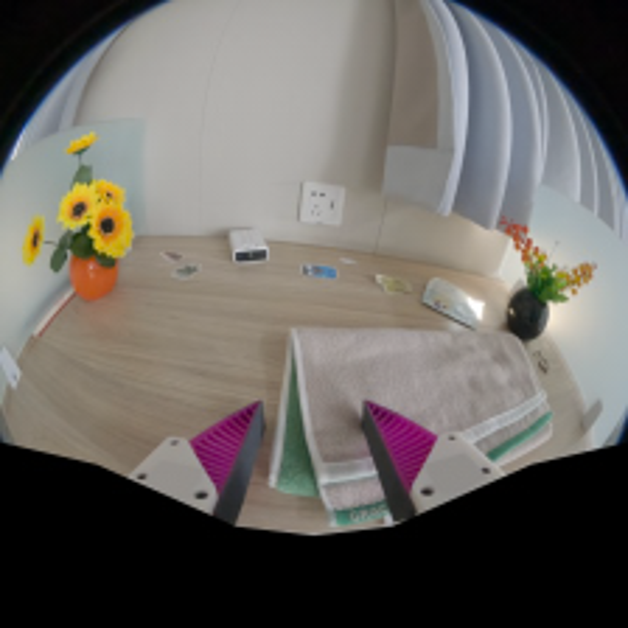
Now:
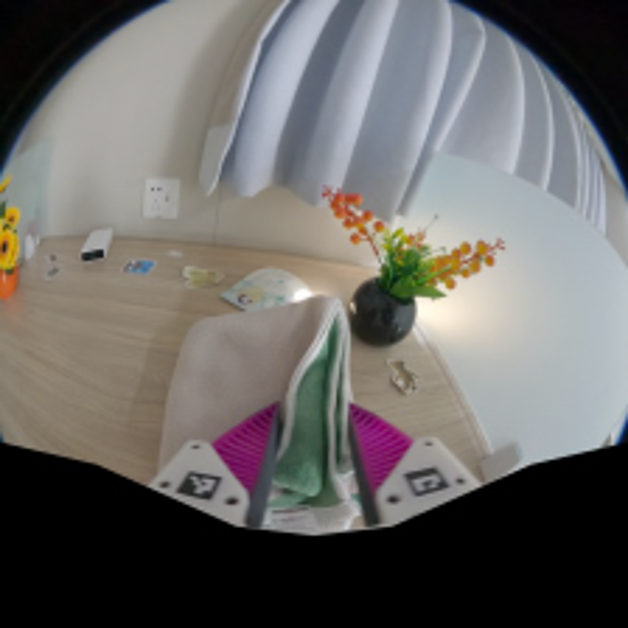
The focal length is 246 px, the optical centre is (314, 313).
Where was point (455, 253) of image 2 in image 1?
[573, 270]
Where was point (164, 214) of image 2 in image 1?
[325, 220]
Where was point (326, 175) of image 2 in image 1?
[494, 204]
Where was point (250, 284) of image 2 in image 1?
[435, 292]
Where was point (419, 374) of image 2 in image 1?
[549, 359]
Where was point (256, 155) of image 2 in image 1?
[452, 181]
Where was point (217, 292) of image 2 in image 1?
[416, 299]
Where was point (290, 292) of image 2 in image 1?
[465, 300]
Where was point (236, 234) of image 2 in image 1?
[396, 245]
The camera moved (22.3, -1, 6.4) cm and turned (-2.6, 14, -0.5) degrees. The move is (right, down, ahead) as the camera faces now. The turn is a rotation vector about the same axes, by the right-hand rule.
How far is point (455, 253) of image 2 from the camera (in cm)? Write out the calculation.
Match in image 1: (573, 270)
Lens distortion: too large to triangulate
Estimated depth ≈ 24.7 cm
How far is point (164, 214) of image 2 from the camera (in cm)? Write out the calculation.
Match in image 1: (325, 220)
Lens distortion: too large to triangulate
Estimated depth ≈ 41.6 cm
